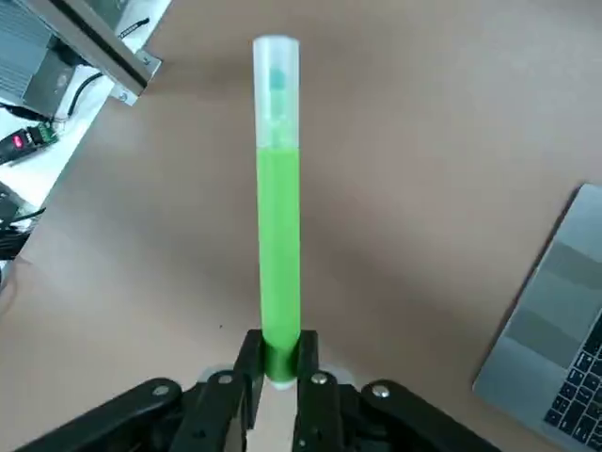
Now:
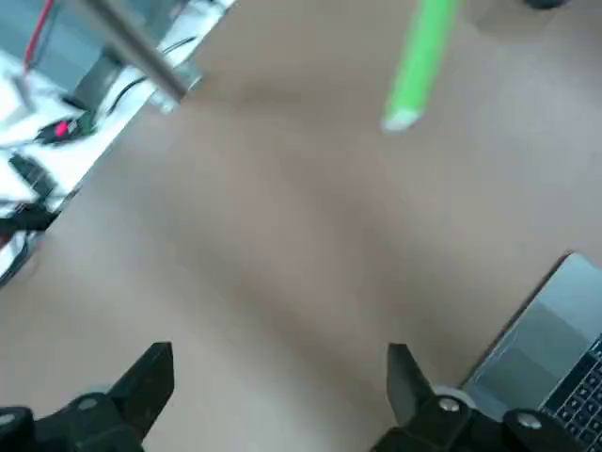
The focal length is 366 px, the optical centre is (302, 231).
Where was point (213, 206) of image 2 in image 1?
[197, 198]
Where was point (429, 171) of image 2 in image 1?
[420, 124]
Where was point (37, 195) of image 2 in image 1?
[2, 219]
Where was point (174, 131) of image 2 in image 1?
[142, 125]
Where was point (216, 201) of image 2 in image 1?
[199, 192]
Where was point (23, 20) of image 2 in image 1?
out of view
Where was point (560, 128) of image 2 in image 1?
[548, 57]
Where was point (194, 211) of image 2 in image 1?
[177, 207]
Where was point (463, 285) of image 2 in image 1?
[476, 237]
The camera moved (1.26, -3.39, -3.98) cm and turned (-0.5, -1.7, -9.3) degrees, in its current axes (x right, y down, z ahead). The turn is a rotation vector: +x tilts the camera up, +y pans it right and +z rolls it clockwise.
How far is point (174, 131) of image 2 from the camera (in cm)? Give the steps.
Same point in image 1: (142, 125)
Lens distortion: small
Without the rotation = (142, 125) rotated by (0.5, 1.7, 9.3) degrees = (174, 99)
Parallax in y = 99 - 131 = -32 px
Pixels from centre = 99 - 231 = -132 px
Depth = (focal length * move down - pixels from centre * move ahead) / parallax = (366 * (-3.39) - (-132) * (-3.98)) / (-32) = (-1240.74 - 525.36) / (-32) = -1766.1 / (-32) = 55.2 cm
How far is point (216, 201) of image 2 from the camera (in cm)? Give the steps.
Same point in image 1: (199, 192)
Lens distortion: small
Without the rotation = (199, 192) rotated by (0.5, 1.7, 9.3) degrees = (218, 174)
Parallax in y = 174 - 201 = -27 px
Pixels from centre = 174 - 231 = -57 px
Depth = (focal length * move down - pixels from centre * move ahead) / parallax = (366 * (-3.39) - (-57) * (-3.98)) / (-27) = (-1240.74 - 226.86) / (-27) = -1467.6 / (-27) = 54.4 cm
